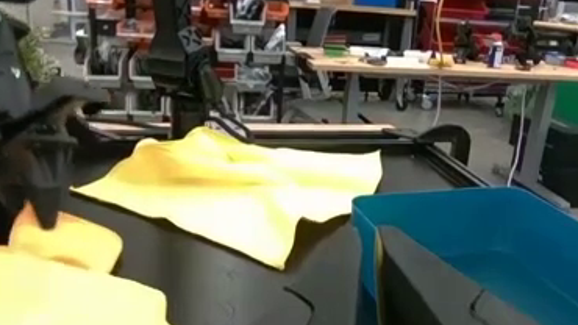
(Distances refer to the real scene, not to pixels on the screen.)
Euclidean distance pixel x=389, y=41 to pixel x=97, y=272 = 477.9 cm
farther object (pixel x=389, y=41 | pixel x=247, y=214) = pixel x=389, y=41
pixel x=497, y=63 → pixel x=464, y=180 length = 208.5 cm
